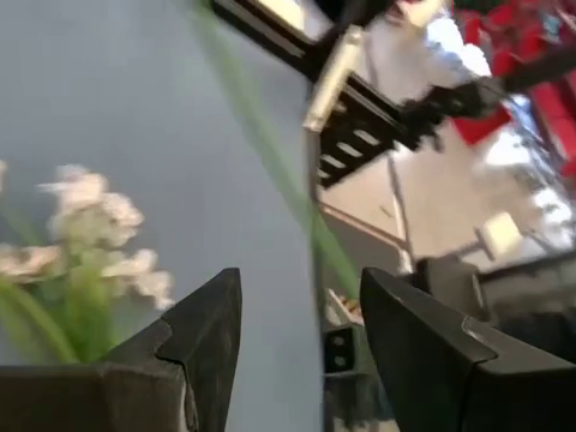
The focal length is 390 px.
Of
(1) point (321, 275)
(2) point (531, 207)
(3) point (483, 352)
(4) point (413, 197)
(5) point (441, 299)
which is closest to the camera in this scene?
(3) point (483, 352)

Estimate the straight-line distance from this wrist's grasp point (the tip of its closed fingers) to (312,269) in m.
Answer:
0.326

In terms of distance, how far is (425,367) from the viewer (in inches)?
2.85

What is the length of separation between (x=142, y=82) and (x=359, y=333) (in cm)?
32.2

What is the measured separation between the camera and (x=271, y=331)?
0.359m

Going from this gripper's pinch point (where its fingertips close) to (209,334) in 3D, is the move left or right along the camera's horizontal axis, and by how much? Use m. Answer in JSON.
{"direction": "left", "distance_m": 0.018}

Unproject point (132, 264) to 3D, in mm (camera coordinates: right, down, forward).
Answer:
(-108, 34, 264)

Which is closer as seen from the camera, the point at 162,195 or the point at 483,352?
the point at 483,352

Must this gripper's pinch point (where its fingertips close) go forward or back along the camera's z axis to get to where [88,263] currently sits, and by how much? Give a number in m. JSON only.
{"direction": "forward", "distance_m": 0.137}

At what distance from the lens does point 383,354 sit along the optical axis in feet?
0.299

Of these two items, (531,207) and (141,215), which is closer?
(141,215)

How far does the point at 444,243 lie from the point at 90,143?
102.34 inches

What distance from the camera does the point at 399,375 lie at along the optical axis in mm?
84

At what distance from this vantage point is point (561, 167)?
3.845 meters

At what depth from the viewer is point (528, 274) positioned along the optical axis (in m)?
1.284

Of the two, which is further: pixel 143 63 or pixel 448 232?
pixel 448 232

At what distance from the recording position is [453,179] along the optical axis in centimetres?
323.6

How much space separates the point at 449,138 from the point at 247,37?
3473mm

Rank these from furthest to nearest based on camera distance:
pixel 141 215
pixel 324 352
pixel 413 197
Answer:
pixel 413 197 > pixel 324 352 > pixel 141 215

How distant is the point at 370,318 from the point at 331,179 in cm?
71.7

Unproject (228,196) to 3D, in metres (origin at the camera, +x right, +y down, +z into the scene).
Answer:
(-0.061, -0.020, 0.395)

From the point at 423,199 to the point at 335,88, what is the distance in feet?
7.497

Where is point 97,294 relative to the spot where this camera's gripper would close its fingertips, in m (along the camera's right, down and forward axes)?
(-0.128, 0.031, 0.135)

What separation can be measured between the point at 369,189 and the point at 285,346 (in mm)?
1989

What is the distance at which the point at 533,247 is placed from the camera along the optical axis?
3229mm

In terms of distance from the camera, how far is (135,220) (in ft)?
1.019

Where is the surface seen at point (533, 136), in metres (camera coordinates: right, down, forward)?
(2.524, -0.823, 4.138)
